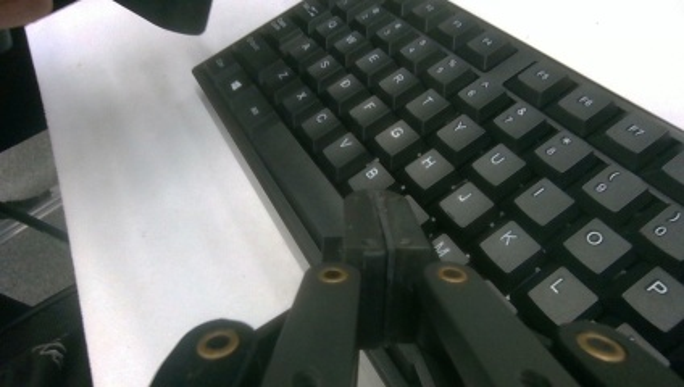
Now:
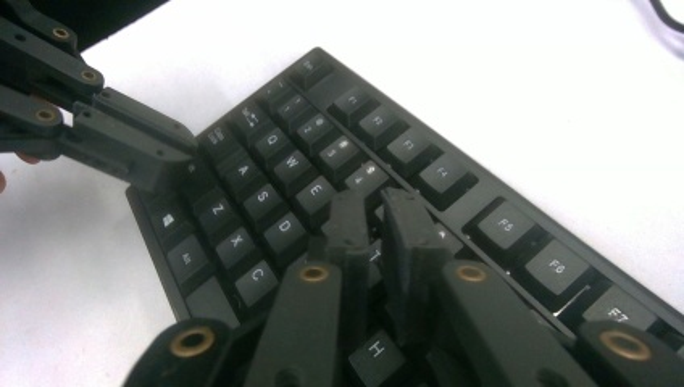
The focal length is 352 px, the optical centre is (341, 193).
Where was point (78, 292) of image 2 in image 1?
[146, 153]
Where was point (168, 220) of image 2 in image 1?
[236, 85]
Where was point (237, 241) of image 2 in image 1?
[302, 96]
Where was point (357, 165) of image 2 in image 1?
[410, 40]
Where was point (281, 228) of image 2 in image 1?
[342, 85]
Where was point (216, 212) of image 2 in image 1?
[281, 77]
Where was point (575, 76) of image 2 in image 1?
out of view
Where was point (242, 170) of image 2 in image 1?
[304, 47]
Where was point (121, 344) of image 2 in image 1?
[188, 189]
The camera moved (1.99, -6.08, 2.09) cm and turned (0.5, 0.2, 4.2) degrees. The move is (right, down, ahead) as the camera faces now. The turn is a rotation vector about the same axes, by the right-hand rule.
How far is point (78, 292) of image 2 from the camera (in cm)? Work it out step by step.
Match in image 1: (146, 153)
Lens distortion: small
Without the rotation = (146, 153) rotated by (-0.5, -0.2, -4.2) degrees = (142, 170)
Parallax in y = 170 - 292 = -122 px
Pixels from centre = 170 - 193 = -23 px
Depth = (focal length × move down - pixels from centre × move ahead) / parallax = (352 × (-6.08) - (-23) × 2.09) / (-122) = (-2140.16 - (-48.07)) / (-122) = -2092.09 / (-122) = 17.1 cm
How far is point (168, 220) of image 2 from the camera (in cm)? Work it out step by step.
Match in image 1: (236, 85)
Lens distortion: small
Without the rotation = (236, 85) rotated by (-0.5, -0.2, -4.2) degrees = (227, 96)
Parallax in y = 96 - 220 = -124 px
Pixels from centre = 96 - 193 = -97 px
Depth = (focal length × move down - pixels from centre × move ahead) / parallax = (352 × (-6.08) - (-97) × 2.09) / (-124) = (-2140.16 - (-202.73)) / (-124) = -1937.43 / (-124) = 15.6 cm
